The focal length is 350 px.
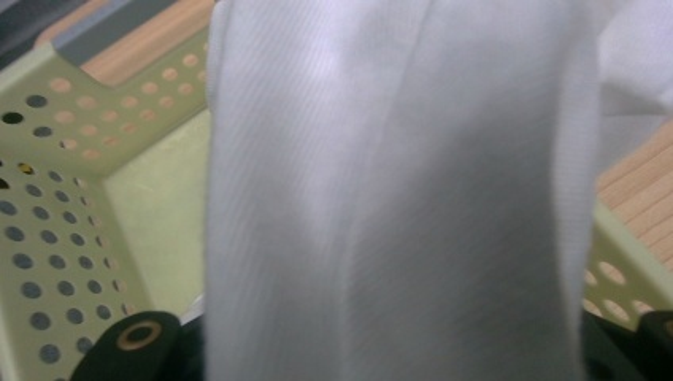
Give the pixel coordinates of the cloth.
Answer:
(397, 197)

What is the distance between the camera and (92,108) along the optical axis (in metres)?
0.198

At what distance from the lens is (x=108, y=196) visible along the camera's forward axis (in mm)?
235

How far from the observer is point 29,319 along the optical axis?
141 millimetres

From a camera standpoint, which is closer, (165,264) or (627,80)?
(627,80)

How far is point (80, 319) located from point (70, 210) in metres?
0.072

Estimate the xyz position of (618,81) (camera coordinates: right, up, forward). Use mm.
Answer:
(137, 53, 167)

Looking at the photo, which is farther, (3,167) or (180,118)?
(180,118)

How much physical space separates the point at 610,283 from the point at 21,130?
0.925ft

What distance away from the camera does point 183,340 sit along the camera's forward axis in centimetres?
6.2

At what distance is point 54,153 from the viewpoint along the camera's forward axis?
0.671 feet

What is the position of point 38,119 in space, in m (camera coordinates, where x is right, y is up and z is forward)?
(-0.163, 0.039, 0.187)

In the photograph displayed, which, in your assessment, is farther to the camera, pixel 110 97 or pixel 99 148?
pixel 99 148

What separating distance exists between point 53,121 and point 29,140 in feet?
0.054

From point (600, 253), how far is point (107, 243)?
24.7cm

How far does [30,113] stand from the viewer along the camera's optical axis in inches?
7.18

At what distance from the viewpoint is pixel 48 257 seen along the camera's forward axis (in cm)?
16.7

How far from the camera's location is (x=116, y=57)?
270mm
